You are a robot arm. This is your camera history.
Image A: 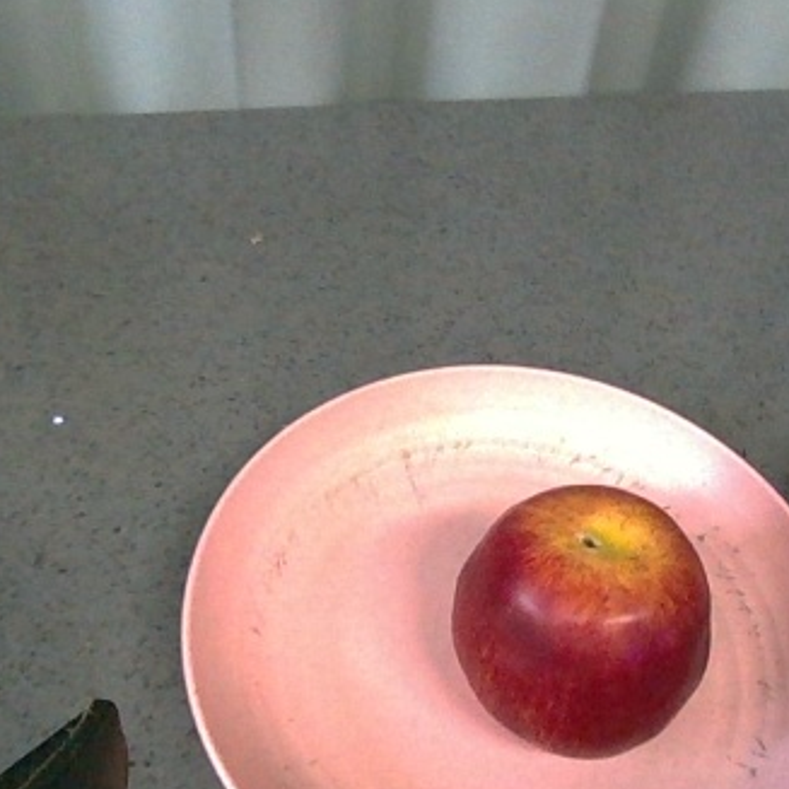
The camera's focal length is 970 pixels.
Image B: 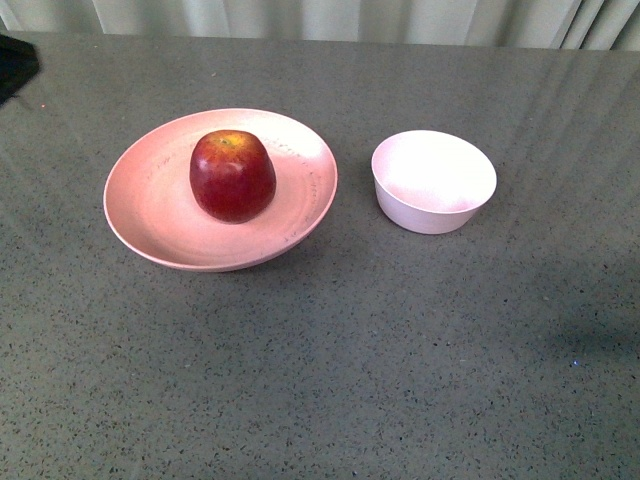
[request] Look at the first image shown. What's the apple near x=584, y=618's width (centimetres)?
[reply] 7.7 centimeters
